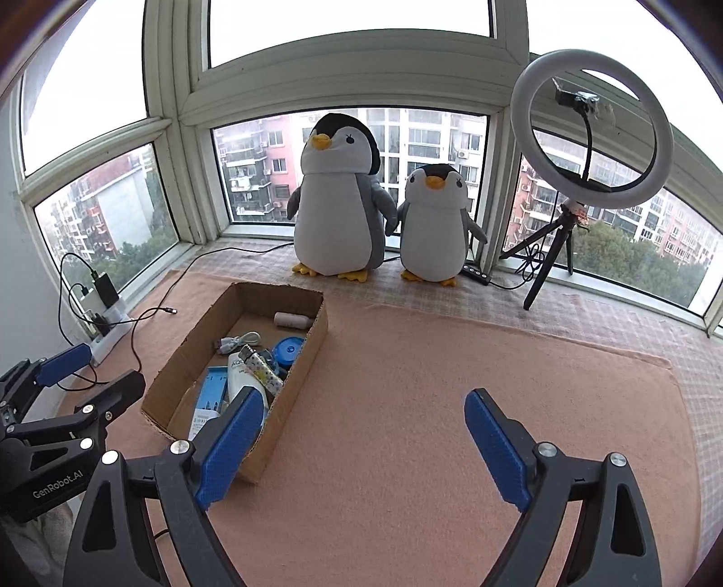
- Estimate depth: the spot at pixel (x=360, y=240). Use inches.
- 18.9 in.
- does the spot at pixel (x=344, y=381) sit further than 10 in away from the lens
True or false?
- True.
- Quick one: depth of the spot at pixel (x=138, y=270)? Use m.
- 0.530 m.
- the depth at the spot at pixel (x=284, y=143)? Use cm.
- 52.3 cm.
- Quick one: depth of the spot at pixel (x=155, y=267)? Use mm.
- 561 mm.
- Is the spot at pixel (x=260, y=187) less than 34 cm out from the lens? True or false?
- False.
